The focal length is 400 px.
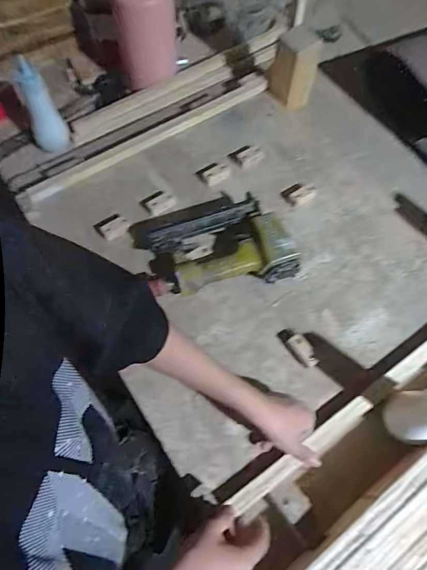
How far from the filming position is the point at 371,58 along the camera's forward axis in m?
1.001

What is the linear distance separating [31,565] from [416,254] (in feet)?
2.232

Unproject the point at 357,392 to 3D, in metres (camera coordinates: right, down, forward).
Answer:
(0.208, 0.155, 0.569)

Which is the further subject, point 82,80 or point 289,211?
point 82,80

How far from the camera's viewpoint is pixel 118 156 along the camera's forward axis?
30.53 inches

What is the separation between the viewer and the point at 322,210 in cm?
72.3

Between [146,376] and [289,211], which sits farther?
[289,211]

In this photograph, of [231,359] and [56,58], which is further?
[56,58]

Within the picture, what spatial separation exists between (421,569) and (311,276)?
1.327 feet

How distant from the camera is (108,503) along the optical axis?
373mm

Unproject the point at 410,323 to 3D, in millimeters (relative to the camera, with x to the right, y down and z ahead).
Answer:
(311, 61, 624)

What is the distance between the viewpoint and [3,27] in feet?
2.829

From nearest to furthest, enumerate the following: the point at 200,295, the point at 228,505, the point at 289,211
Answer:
the point at 228,505, the point at 200,295, the point at 289,211

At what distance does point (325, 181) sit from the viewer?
0.757 m

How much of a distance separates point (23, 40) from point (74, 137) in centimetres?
26.0

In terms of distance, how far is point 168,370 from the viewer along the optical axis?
0.461 m

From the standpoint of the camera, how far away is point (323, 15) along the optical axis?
105.7cm

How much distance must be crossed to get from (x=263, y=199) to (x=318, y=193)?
100 mm

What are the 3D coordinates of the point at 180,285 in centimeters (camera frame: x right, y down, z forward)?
(-5.1, 0.1, 61.2)

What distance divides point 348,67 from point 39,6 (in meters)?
0.738

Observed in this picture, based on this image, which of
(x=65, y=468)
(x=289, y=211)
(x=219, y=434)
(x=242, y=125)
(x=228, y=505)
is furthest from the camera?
(x=242, y=125)

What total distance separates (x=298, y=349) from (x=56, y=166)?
58.2cm

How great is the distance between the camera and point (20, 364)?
342mm
